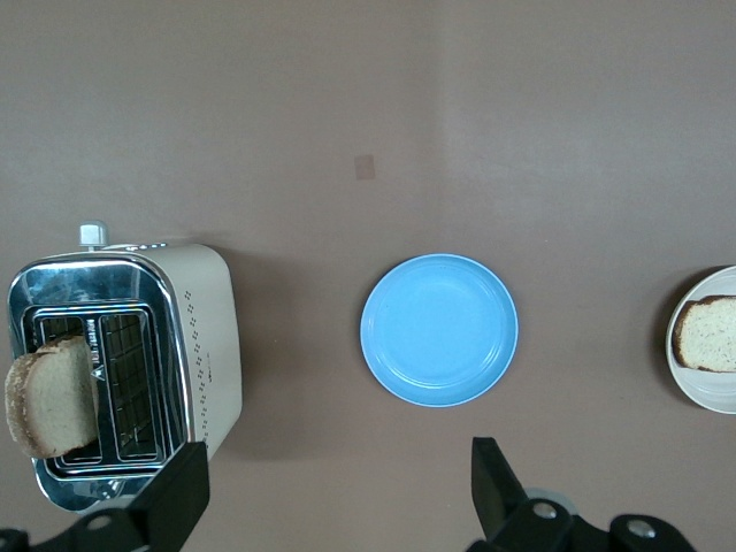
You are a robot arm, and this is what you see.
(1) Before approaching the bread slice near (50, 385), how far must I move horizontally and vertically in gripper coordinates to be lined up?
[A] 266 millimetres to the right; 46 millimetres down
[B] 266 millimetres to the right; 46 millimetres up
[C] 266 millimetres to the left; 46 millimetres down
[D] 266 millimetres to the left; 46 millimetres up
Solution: C
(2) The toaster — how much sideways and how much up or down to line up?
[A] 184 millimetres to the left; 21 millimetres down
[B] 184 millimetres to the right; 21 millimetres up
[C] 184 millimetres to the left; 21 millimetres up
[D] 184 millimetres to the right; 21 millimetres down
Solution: C
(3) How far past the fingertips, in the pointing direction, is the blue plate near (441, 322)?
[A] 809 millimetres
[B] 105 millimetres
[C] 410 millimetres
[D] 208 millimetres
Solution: C
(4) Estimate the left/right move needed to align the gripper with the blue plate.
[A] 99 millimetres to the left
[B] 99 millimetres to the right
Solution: B
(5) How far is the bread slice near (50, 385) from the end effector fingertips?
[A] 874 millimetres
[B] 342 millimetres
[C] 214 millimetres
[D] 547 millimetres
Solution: B
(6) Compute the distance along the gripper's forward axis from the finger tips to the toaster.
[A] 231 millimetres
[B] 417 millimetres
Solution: A
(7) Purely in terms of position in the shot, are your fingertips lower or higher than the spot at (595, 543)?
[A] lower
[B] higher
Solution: B
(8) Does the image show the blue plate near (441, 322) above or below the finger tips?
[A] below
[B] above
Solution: B
